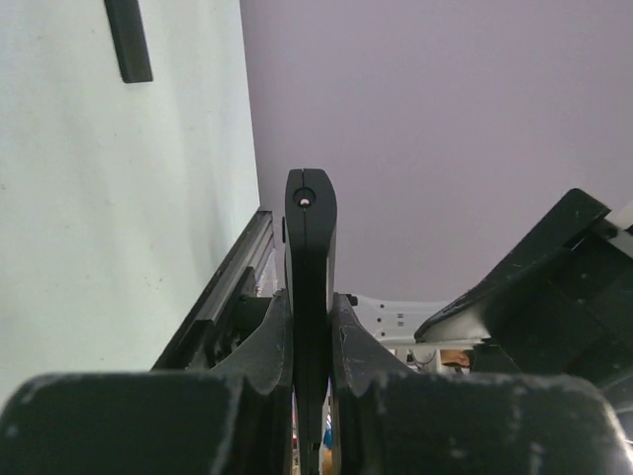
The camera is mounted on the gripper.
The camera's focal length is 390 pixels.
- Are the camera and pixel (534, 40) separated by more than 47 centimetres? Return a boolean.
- true
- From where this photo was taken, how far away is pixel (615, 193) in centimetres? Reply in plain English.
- 72.0 centimetres from the camera.
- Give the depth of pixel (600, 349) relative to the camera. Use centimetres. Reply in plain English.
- Roughly 20.5 centimetres.
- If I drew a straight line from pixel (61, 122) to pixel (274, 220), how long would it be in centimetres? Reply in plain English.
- Around 58.7 centimetres, point to point.
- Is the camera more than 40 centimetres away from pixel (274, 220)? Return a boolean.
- true
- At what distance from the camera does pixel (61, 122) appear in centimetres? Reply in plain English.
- It's roughly 20.0 centimetres from the lens.
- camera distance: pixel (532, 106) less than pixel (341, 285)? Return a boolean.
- true
